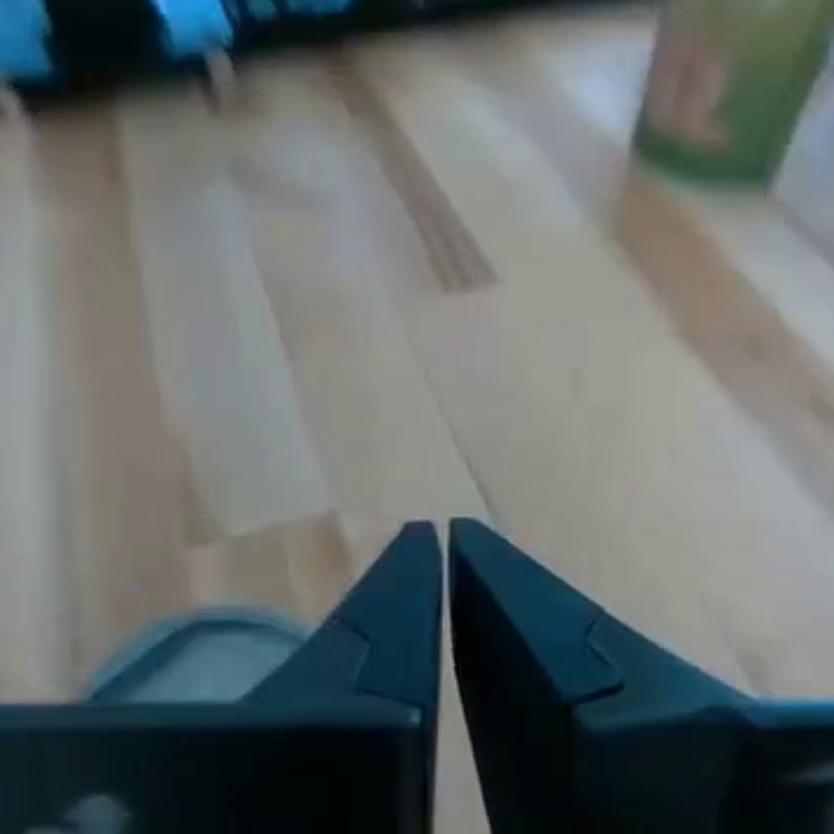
**Teleop check: in the wrist view, should I jog up or down to line up with the green-labelled can at <744, 43>, and how far in inches? No need to be exact.**
Move 4 in up.

**How far should the hand move laterally to line up with the green-labelled can at <744, 43> in inches? No need to be exact.**
My estimate is 5 in right.

**how far forward must the claw go to be level with the green-labelled can at <744, 43>
I need it in inches. No need to be exact.**
Looks like 8 in.

